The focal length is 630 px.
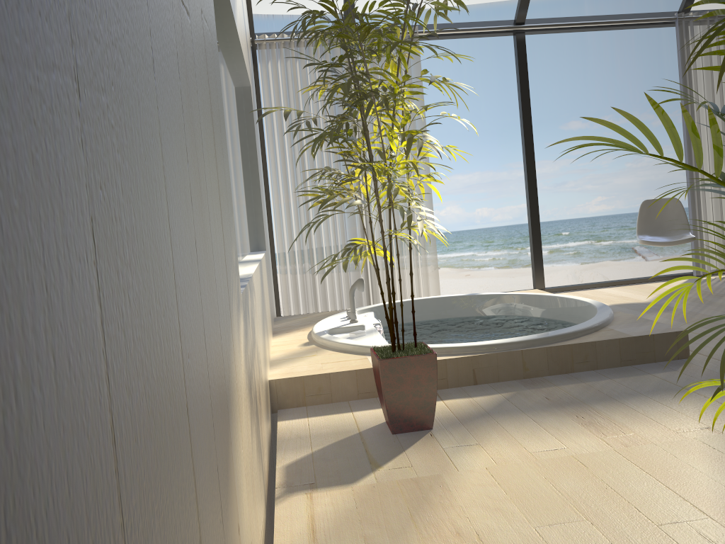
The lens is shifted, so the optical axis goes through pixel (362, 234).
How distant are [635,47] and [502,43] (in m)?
3.05

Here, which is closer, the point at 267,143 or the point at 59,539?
the point at 59,539

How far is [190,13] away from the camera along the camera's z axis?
3.32 feet

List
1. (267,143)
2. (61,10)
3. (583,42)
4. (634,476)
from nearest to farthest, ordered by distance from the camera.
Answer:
1. (61,10)
2. (634,476)
3. (267,143)
4. (583,42)

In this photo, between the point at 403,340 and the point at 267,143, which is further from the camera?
the point at 267,143

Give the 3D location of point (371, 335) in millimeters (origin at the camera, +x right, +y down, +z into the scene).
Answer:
(46, 522, 3241)

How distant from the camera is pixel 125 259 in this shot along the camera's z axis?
1.51ft

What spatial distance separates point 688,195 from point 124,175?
527 cm

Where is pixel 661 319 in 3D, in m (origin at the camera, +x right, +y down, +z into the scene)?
(1.71, 0.49, 3.59)

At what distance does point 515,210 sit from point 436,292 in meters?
11.0

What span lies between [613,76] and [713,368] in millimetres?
13663

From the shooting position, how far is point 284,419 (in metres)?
2.39

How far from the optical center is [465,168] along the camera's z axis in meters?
15.2

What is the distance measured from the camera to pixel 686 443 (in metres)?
1.84

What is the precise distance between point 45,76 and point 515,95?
51.2ft

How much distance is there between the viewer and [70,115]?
14.4 inches

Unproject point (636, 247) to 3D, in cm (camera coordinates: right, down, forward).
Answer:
(650, 31, 1484)

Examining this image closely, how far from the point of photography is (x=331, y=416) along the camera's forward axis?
2.38 m

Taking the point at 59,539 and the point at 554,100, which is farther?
the point at 554,100

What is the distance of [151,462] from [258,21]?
15.0 metres

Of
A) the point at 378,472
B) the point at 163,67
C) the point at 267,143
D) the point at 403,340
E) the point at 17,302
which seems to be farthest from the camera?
the point at 267,143

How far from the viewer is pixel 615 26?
495 centimetres

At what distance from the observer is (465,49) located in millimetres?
15136
